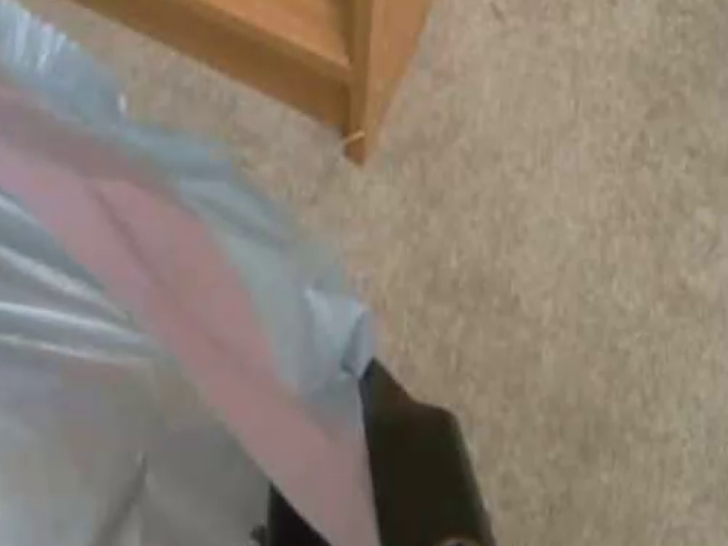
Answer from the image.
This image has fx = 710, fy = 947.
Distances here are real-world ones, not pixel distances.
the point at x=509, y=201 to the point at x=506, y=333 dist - 8.3 cm
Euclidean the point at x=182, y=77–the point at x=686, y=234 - 40.1 cm
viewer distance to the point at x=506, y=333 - 50.3 cm
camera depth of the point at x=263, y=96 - 57.4 cm
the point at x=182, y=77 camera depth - 57.8 cm
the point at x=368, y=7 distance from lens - 48.2 cm
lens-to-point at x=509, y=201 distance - 54.4 cm
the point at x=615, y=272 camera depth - 52.4 cm
